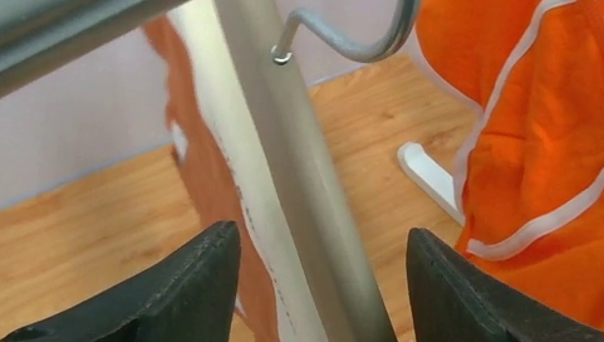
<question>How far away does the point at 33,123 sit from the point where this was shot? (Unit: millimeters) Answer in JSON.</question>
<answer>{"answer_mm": 584}</answer>
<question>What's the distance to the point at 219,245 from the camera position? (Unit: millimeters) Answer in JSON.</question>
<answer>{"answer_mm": 130}</answer>
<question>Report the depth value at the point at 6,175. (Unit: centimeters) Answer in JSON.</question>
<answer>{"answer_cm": 62.5}</answer>
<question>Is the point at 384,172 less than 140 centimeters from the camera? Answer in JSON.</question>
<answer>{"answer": true}</answer>
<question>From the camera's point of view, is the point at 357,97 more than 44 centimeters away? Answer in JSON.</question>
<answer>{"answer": true}</answer>
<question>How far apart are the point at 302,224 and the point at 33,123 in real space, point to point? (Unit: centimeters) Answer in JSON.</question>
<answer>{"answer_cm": 53.2}</answer>
